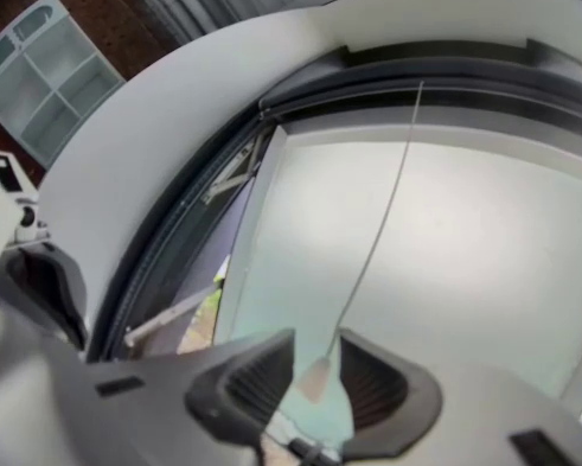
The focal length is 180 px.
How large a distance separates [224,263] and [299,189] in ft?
1.020

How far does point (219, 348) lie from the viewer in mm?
68

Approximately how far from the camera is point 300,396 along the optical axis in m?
0.311

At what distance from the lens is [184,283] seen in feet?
1.435

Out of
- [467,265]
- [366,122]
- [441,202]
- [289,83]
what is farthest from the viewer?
[289,83]

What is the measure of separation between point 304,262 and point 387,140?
310 millimetres

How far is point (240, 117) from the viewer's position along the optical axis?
1.461 feet

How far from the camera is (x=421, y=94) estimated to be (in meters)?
0.205

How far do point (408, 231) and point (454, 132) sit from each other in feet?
0.704

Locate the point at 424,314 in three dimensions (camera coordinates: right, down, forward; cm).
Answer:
(20.5, 12.6, 21.3)

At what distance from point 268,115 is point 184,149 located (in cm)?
22.9

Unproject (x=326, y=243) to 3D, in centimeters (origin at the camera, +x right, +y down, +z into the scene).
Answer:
(7.1, 2.1, 35.3)

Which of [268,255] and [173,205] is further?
[268,255]

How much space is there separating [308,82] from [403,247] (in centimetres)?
41.3

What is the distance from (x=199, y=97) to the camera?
0.384 meters

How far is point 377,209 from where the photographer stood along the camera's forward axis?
0.300 meters

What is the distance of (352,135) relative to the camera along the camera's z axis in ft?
1.193

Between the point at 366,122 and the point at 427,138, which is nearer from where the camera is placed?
the point at 427,138

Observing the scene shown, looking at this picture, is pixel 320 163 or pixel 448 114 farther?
pixel 320 163

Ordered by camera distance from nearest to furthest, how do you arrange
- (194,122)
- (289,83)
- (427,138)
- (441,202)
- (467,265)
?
1. (467,265)
2. (441,202)
3. (427,138)
4. (194,122)
5. (289,83)

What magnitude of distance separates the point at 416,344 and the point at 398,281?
0.108 meters

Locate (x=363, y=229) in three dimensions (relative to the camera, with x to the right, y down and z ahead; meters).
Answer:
(0.132, -0.008, 0.309)

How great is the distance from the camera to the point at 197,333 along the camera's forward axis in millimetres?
523
